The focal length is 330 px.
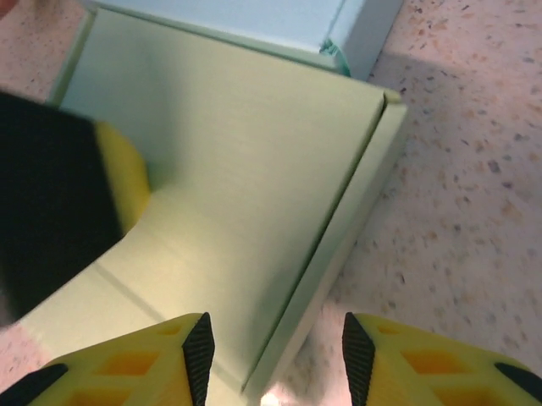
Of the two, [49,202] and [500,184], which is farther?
[500,184]

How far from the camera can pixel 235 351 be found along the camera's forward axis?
0.348 feet

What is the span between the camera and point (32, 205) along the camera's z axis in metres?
0.081

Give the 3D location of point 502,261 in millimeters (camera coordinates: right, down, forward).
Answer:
(79, 19, 113)

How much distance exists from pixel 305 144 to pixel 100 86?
0.102 m

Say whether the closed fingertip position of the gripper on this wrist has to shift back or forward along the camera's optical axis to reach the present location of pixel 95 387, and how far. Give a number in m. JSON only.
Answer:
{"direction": "back", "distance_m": 0.037}

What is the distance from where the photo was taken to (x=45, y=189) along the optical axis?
0.276ft

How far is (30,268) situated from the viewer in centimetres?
8.0

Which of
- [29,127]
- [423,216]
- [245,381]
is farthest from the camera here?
[423,216]

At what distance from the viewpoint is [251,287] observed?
0.107 metres

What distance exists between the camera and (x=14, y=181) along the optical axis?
0.079 meters

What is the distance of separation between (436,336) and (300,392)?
0.270ft

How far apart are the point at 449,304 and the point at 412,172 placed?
5.0 centimetres

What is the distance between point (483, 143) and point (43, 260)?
14.4cm

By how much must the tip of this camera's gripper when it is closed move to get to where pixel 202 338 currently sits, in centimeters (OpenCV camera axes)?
(-1.9, -0.1, -0.9)

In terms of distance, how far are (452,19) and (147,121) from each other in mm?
128

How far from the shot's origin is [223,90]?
0.121m

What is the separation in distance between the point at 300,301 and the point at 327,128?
0.054m

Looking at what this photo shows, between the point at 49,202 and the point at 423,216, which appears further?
the point at 423,216

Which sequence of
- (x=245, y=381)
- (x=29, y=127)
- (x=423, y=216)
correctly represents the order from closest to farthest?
1. (x=29, y=127)
2. (x=245, y=381)
3. (x=423, y=216)

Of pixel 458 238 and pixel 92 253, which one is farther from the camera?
pixel 458 238

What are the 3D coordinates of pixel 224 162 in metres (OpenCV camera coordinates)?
(-0.017, -0.015, 0.117)

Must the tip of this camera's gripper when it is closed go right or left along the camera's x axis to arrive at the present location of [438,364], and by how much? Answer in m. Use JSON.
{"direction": "right", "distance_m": 0.033}

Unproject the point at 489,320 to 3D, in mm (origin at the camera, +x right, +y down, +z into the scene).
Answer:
(75, 39, 113)

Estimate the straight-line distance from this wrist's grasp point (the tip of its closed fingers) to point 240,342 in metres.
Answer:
0.020

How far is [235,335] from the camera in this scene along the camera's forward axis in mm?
107

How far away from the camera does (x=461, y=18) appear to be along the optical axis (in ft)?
0.418
